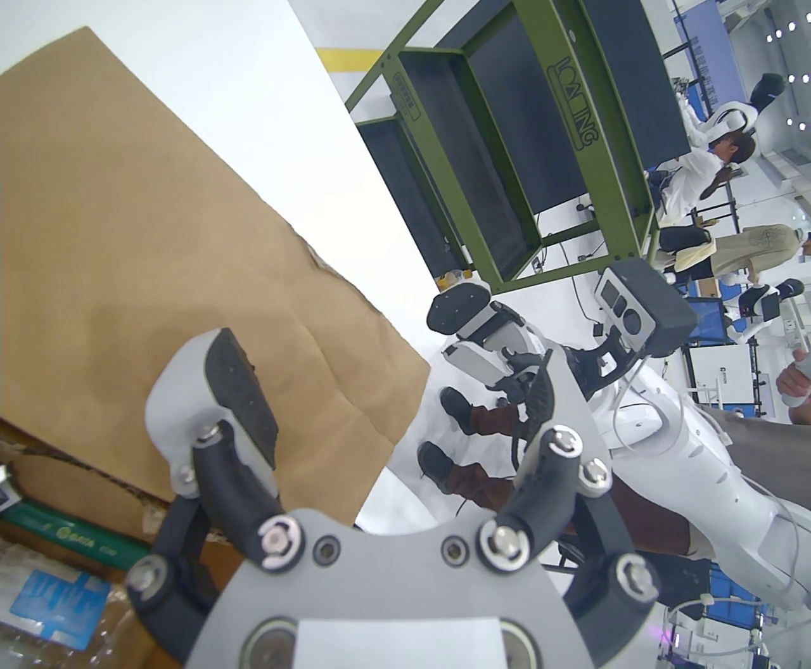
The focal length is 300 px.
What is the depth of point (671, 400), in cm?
28.5
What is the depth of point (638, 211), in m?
0.827
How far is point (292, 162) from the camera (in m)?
0.330
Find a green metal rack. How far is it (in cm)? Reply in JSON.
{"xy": [559, 28], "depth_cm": 48.9}
